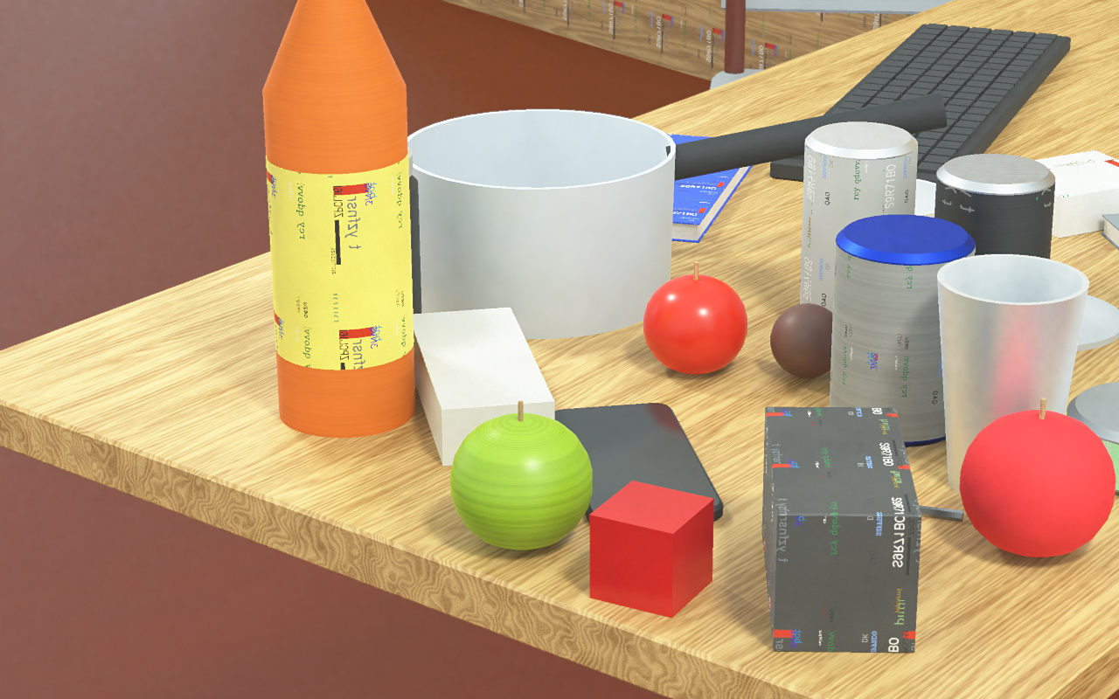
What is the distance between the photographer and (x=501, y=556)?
3.973 ft

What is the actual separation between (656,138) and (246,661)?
1.41 meters

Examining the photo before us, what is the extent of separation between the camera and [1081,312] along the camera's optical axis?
123.3cm

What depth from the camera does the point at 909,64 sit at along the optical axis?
79.50 inches

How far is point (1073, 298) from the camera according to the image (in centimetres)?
121.9

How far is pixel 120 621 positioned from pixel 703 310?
1.66m

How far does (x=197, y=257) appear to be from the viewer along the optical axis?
411.9cm

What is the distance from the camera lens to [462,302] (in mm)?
1490

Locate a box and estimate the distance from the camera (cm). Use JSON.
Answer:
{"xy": [839, 530], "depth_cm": 109.5}

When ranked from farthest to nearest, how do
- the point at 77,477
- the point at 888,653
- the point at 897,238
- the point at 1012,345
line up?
the point at 77,477 > the point at 897,238 > the point at 1012,345 > the point at 888,653

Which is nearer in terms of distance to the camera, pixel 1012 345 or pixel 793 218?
pixel 1012 345

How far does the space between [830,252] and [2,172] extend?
10.983 ft

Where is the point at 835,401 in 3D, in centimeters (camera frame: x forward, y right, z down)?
(134.6, 15.0, 2.8)

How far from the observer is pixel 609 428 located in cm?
133.7

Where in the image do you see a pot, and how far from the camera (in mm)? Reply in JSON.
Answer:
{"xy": [578, 231], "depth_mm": 1461}

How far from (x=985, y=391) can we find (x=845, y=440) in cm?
10.7

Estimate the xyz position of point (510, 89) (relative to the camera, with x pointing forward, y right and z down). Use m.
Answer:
(5.081, -0.101, -0.534)

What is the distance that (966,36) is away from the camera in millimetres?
2092

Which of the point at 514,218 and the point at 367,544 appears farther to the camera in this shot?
the point at 514,218
